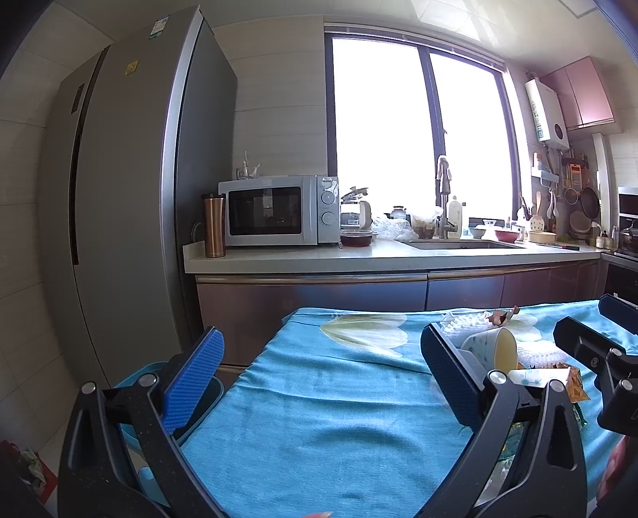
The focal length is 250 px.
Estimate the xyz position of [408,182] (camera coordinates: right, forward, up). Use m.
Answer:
(0.509, 1.332, 0.440)

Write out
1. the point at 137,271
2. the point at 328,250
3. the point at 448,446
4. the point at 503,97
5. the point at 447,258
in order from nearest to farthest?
the point at 448,446 → the point at 137,271 → the point at 447,258 → the point at 328,250 → the point at 503,97

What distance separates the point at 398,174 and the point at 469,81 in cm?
105.0

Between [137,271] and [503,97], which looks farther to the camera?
[503,97]

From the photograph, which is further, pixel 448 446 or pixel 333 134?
pixel 333 134

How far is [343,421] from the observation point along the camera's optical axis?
216mm

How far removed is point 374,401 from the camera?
0.246 m

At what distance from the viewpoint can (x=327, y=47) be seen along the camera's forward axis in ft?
3.732

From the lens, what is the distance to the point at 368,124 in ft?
4.168

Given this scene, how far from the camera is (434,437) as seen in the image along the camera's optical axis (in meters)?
0.178

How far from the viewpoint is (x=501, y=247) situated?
1.043 m

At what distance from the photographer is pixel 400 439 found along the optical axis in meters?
0.182

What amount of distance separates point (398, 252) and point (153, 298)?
78.7 centimetres

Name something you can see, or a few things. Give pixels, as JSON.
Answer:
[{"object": "blue bin", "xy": [159, 370]}]

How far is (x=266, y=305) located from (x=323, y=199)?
421mm

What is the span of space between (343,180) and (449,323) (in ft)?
3.677

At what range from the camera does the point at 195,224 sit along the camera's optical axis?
0.764 metres

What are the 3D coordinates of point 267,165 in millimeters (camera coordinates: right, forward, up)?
(-276, 1184, 473)
